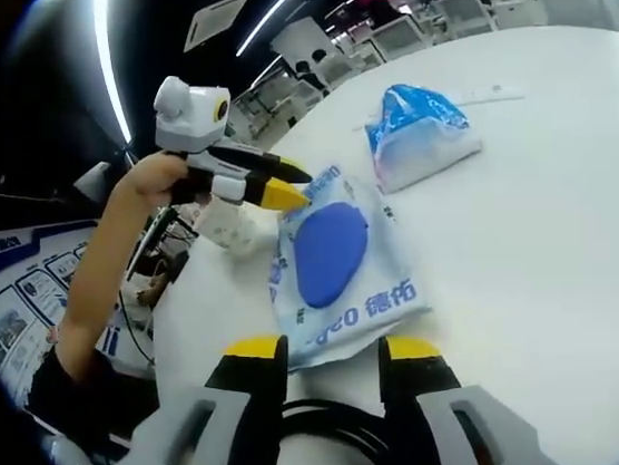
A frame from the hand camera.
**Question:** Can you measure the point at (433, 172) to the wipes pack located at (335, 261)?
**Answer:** About 0.117 m

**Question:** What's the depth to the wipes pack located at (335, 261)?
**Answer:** About 0.175 m

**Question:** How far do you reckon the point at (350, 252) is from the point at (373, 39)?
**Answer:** About 2.566 m

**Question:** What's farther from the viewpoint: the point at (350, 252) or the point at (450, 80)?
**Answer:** The point at (450, 80)

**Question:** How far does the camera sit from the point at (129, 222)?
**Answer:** About 0.207 m

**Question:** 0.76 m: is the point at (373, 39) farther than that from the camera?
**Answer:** Yes

